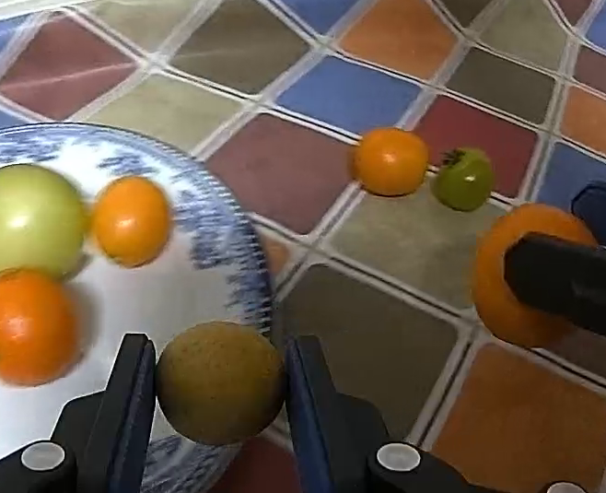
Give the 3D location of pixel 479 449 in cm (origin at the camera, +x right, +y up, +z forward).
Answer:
(6.4, -7.2, 18.7)

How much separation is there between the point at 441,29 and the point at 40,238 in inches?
11.95

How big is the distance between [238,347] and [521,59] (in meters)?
0.34

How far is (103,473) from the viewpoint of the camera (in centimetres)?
7.8

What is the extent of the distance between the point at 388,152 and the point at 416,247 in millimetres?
44

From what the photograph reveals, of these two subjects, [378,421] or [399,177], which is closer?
[378,421]

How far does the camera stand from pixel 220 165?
0.893ft

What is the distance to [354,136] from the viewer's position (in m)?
0.29

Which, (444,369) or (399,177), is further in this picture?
(399,177)

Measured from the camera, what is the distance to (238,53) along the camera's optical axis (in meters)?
0.34

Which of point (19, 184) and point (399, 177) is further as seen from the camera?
point (399, 177)

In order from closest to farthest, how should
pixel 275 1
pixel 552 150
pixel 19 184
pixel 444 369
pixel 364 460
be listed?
pixel 364 460 → pixel 19 184 → pixel 444 369 → pixel 552 150 → pixel 275 1

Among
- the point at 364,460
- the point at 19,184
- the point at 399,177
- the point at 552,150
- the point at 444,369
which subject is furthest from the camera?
the point at 552,150

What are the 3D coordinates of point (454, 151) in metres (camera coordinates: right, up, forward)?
(0.071, 0.043, 0.256)

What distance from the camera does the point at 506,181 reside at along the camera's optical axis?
0.28m

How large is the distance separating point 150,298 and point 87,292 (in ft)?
0.09

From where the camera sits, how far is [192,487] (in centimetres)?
15.7

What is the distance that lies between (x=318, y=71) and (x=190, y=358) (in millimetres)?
259

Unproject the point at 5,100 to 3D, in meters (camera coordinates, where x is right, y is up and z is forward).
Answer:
(-0.177, 0.087, 0.299)

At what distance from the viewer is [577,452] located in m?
0.19

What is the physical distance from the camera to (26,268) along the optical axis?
0.579ft

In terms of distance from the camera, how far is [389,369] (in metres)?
0.21

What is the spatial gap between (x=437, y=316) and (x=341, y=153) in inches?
4.05
